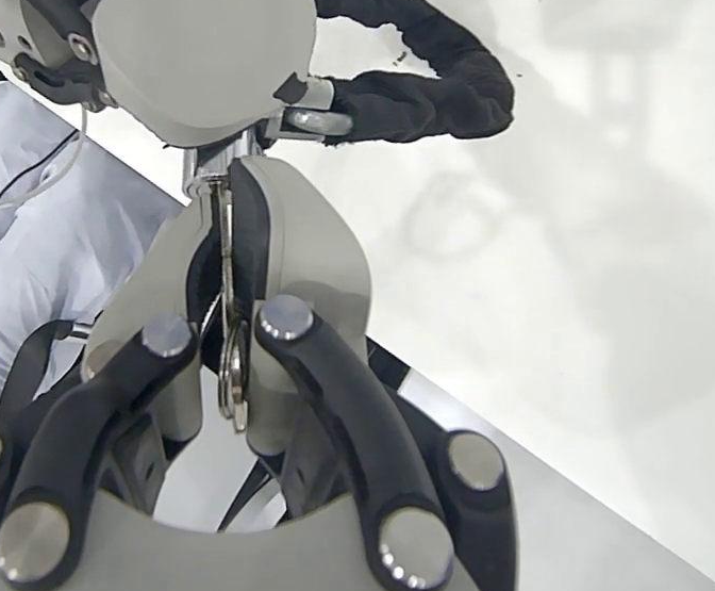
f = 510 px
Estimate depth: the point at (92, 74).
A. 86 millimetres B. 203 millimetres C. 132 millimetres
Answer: C
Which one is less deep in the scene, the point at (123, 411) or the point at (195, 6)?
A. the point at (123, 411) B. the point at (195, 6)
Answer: A
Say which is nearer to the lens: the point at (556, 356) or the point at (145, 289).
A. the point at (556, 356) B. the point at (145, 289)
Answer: B
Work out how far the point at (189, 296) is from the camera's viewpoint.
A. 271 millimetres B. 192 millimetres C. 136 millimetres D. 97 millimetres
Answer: D
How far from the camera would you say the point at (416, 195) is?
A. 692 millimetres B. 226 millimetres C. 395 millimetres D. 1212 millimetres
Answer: C
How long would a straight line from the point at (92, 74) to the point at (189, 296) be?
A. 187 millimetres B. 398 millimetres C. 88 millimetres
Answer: C
